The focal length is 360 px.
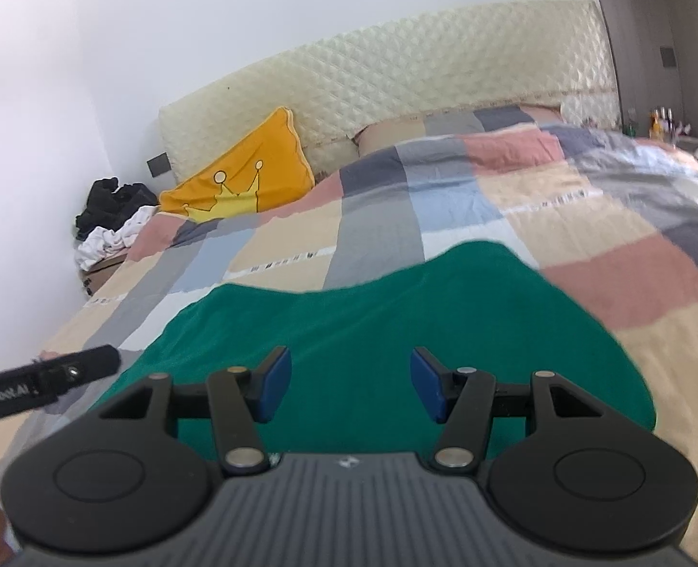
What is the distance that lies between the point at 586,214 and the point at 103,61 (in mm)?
1977

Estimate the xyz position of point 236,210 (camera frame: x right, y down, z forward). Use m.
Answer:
(-0.354, -0.229, 1.073)

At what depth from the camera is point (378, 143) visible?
1.018 meters

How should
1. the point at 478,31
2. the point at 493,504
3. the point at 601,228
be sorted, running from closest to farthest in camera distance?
the point at 493,504, the point at 601,228, the point at 478,31

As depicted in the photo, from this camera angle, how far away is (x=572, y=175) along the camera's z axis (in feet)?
2.197

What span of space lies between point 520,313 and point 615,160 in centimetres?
67.6

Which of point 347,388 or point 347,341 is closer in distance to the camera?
point 347,388

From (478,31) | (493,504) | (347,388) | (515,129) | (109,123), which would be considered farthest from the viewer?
(109,123)

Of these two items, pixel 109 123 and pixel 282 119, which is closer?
pixel 282 119

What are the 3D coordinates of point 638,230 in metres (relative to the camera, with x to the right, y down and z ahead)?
(0.465, -0.080, 0.433)

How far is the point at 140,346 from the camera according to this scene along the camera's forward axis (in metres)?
0.561

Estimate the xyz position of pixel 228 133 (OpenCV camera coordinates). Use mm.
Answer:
(-459, -566, 1219)

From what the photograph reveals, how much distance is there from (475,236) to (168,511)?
23.60 inches

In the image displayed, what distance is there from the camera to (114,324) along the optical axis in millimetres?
682

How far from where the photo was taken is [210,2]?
1.026m

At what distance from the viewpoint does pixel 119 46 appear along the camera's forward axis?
3.705 ft

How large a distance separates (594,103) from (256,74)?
1232 millimetres

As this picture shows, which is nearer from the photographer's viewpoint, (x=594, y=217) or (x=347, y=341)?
(x=347, y=341)

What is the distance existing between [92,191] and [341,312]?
151.8cm

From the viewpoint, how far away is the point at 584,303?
35.9 centimetres

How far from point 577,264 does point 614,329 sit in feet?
0.507

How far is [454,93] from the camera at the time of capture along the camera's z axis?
3.373 ft

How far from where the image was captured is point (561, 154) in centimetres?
72.5
